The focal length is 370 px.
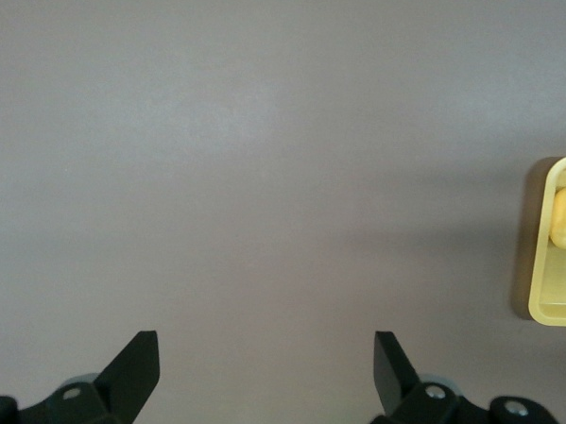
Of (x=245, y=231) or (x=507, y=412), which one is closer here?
(x=507, y=412)

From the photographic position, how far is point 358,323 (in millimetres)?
606

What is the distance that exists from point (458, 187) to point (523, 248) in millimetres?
142

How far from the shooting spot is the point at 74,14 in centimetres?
57.3

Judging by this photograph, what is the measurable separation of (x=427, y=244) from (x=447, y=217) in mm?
51

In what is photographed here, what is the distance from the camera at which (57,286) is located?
2.178 feet

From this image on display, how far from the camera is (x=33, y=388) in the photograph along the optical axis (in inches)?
27.94

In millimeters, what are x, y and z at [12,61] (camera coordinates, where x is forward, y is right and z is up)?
(599, -436, 242)

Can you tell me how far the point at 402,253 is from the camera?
0.578m

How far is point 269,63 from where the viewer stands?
21.75 inches

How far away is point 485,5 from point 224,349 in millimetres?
672

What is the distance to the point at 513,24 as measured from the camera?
50.5 cm

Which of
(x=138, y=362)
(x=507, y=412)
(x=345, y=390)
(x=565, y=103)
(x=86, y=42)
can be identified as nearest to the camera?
(x=507, y=412)

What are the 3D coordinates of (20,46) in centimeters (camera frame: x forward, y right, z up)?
(59.2, -41.8, 26.3)

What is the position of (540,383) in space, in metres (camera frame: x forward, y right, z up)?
(0.586, 0.424, -0.284)

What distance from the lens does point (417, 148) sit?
549 mm

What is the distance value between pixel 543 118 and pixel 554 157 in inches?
2.33

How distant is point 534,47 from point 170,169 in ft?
1.861

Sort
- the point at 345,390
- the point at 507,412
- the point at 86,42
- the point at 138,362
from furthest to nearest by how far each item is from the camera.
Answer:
1. the point at 345,390
2. the point at 86,42
3. the point at 138,362
4. the point at 507,412

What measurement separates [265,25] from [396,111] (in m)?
0.231

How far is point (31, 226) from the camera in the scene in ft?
2.130

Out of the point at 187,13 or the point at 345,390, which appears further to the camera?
the point at 345,390

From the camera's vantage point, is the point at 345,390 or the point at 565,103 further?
the point at 345,390
